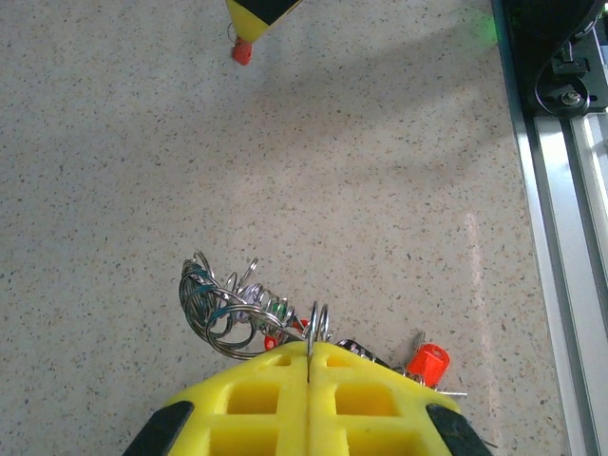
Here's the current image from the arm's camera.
I want the depth gap: how far behind the metal rail at <560, 248> is pixel <157, 109>? Answer in a sentence.

The front-to-back separation from the metal rail at <560, 248> back to pixel <157, 109> is 0.074m.

What's the z-distance of pixel <591, 158> from the camera? Answer in a sentence.

The estimated depth of pixel <591, 158> from the camera is 0.308m.

Find the distance between the red-headed key at <428, 363> and the camera. Answer in a sentence.

The camera sees the red-headed key at <428, 363> at a depth of 0.254m.

quick q: pixel <553, 20> under 0.5m from the cam? (Y/N)

Y

